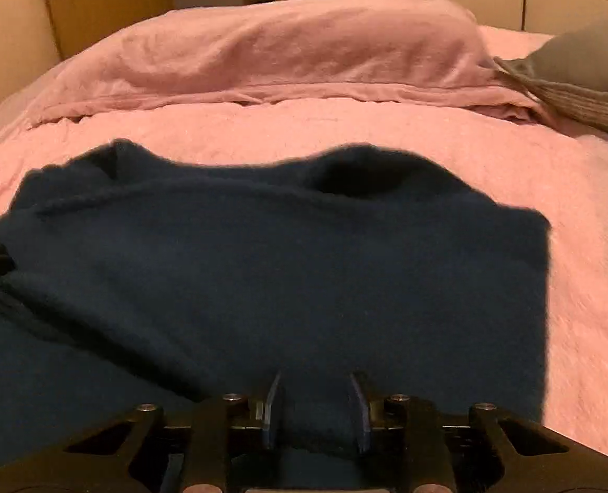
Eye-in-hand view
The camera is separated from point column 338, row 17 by 423 mm.
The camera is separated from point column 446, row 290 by 184 mm.
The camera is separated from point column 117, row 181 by 295 mm.
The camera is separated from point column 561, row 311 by 179 mm.
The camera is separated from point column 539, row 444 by 65 mm.
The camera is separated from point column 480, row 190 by 266 mm.
